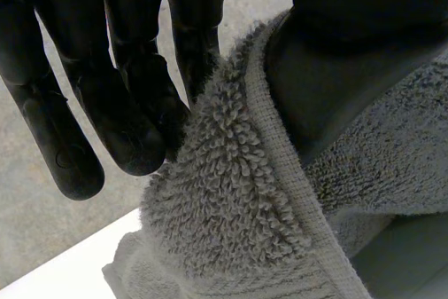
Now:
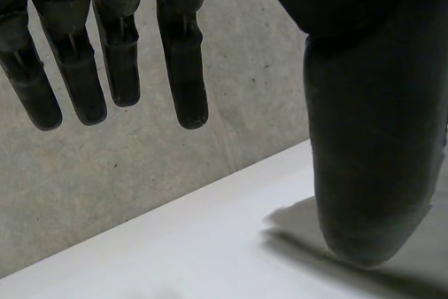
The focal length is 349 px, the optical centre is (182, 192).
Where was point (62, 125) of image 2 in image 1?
hidden
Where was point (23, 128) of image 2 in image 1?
[13, 146]
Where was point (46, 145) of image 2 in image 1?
[36, 159]
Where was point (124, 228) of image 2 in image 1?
[116, 226]
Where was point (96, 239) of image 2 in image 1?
[91, 238]
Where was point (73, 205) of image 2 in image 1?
[67, 210]
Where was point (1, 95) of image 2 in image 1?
out of view
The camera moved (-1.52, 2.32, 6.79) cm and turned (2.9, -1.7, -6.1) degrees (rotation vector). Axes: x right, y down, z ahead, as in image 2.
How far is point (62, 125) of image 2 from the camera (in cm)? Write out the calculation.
Match in image 1: hidden, so can't triangulate
Estimated depth: about 57.9 cm
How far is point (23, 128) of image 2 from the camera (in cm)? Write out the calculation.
Match in image 1: (13, 146)
Lens distortion: small
Corrected for the turn = (13, 146) rotated by (-2.9, 1.7, 6.1) degrees = (31, 148)
Disparity in y = 148 - 128 = 20 px
Pixels from centre = 148 - 192 = -44 px
Depth = (focal length * move down - pixels from centre * move ahead) / disparity = (349 * 2.32 - (-44) * 6.79) / 20 = (809.68 - (-298.76)) / 20 = 1108.44 / 20 = 55.4 cm
